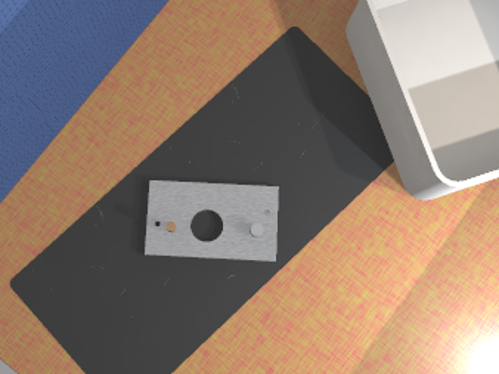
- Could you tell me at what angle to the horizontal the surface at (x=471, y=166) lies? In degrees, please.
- 0 degrees
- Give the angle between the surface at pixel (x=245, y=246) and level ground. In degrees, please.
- 0 degrees
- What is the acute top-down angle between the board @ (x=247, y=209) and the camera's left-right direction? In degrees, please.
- 2 degrees
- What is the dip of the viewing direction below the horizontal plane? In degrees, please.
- 79 degrees
